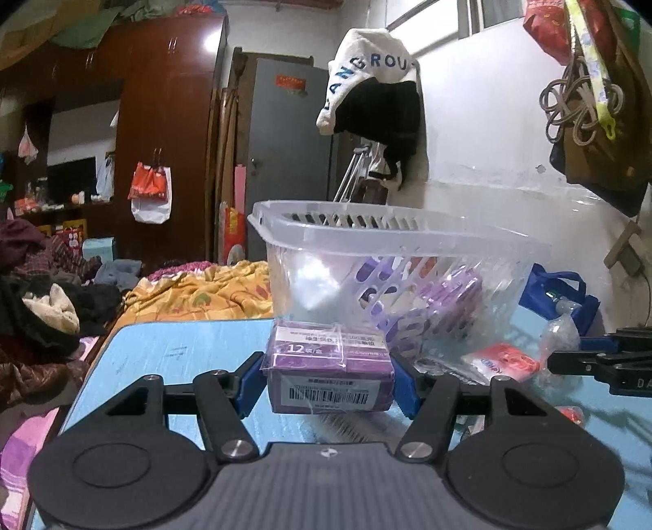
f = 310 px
- Looking at the purple box, how wide is it in mm? A rough figure will do. Tell me briefly.
- The true width of the purple box is 56 mm.
- The blue tabletop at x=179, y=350 and the purple box: which of them is farther from the lens? Use a full sentence.
- Of the two, the blue tabletop and the purple box, the farther is the blue tabletop.
